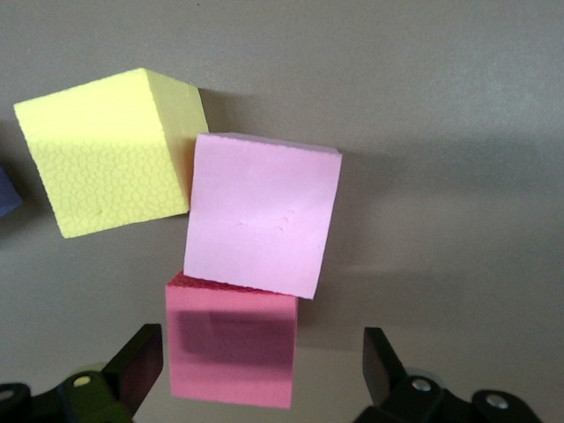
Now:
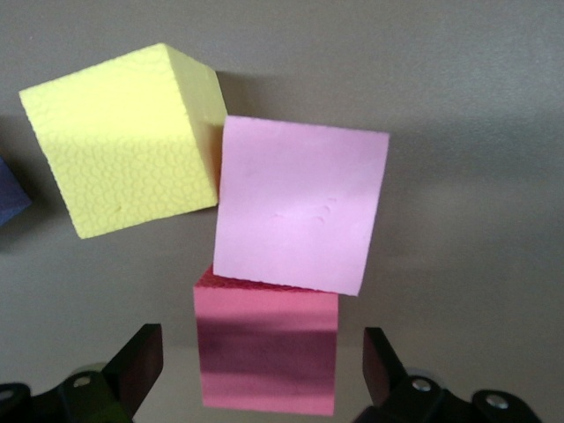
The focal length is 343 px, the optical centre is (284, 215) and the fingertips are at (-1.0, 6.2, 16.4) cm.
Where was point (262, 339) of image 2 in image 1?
[227, 336]
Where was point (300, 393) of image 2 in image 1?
[260, 387]
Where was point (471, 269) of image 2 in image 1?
[430, 278]
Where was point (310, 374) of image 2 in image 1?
[270, 370]
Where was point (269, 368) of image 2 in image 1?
[232, 363]
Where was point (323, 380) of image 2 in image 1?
[281, 376]
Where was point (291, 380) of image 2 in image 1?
[252, 375]
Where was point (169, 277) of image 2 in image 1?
[149, 276]
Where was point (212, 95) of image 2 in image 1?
[192, 111]
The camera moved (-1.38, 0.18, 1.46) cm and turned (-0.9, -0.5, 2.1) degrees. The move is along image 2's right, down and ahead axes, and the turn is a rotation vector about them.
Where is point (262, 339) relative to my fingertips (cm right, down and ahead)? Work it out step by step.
Match in image 1: (227, 336)
Lens distortion: small
With the camera's turn undone = (227, 336) rotated by (0.9, 0.5, -2.1) degrees = (235, 332)
Disparity in x = 235 − 262 = -27 px
Pixels from centre = 235 − 284 = -49 px
Depth = (focal length × move right − pixels from centre × move ahead) ÷ disparity = (343 × (-1.38) − (-49) × 1.46) ÷ (-27) = (-473.34 − (-71.54)) ÷ (-27) = -401.8 ÷ (-27) = 14.9 cm
Right of the camera = (x − centre x) × depth ÷ focal length = (262 − 284) × 14.9 ÷ 343 = -1.0 cm
Down from the camera = (y − centre y) × depth ÷ focal length = (339 − 215) × 14.9 ÷ 343 = 5.4 cm
Offset = (right, down, depth) − fingertips = (-1.0, 5.4, 14.9) − (-1.0, 6.2, 16.4) = (0.0, -0.8, -1.5) cm
Between the fingers? yes
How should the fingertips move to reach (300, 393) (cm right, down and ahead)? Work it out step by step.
Match in image 1: (260, 387)
Lens distortion: small
With the camera's turn undone = (260, 387) rotated by (0.9, 0.5, -2.1) degrees = (269, 381)
Disparity in x = 269 − 300 = -31 px
Pixels from centre = 269 − 284 = -15 px
Depth = (focal length × move right − pixels from centre × move ahead) ÷ disparity = (343 × (-1.38) − (-15) × 1.46) ÷ (-31) = (-473.34 − (-21.9)) ÷ (-31) = -451.44 ÷ (-31) = 14.6 cm
Right of the camera = (x − centre x) × depth ÷ focal length = (300 − 284) × 14.6 ÷ 343 = 0.7 cm
Down from the camera = (y − centre y) × depth ÷ focal length = (393 − 215) × 14.6 ÷ 343 = 7.6 cm
Offset = (right, down, depth) − fingertips = (0.7, 7.6, 14.6) − (-1.0, 6.2, 16.4) = (1.7, 1.4, -1.8) cm
Between the fingers? maybe
